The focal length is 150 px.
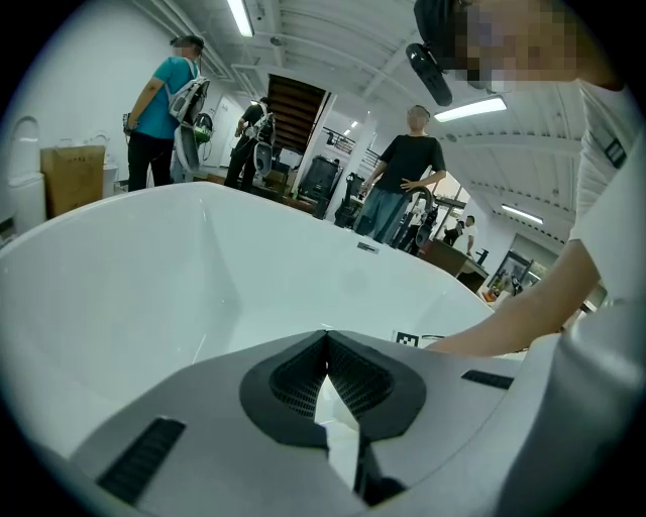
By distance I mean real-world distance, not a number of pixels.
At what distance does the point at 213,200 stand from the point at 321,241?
0.437 meters

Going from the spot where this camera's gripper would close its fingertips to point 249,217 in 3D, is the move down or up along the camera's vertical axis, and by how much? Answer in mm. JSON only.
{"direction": "up", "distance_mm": 207}

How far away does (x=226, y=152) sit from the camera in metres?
3.853

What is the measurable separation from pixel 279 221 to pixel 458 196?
318.94 inches

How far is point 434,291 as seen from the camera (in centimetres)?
82.7

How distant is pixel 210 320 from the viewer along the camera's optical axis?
425 mm

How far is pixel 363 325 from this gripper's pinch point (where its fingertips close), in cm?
76.5

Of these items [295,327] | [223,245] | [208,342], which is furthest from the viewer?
[295,327]

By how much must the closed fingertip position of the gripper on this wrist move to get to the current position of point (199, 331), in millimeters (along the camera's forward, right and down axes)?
(249, -385, 165)

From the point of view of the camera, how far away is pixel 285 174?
7.171 feet

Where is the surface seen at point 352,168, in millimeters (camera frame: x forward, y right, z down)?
(2665, 542, -1758)

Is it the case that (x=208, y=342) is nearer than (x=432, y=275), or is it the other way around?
(x=208, y=342)

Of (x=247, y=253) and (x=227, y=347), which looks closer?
(x=227, y=347)

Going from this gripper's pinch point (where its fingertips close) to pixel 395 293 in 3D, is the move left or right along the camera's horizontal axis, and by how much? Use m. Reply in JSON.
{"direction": "right", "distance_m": 0.369}

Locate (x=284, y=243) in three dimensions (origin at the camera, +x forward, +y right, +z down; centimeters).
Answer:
(57.6, -15.6, -5.9)

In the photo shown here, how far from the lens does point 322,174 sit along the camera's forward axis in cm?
295.5

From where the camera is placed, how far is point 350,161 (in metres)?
2.613

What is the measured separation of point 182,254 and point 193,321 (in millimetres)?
194

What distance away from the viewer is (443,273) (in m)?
0.823

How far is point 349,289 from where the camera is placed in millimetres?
698

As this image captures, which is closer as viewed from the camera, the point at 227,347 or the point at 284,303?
the point at 227,347

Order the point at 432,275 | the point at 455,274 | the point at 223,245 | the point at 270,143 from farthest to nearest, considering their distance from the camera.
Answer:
the point at 270,143 → the point at 455,274 → the point at 432,275 → the point at 223,245

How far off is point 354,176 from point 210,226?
7.959 feet

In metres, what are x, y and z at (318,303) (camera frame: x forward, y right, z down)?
(0.684, -0.028, 0.203)

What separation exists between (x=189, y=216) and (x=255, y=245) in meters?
0.253

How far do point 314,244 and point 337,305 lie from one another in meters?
0.316

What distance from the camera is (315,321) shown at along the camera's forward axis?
27.73 inches
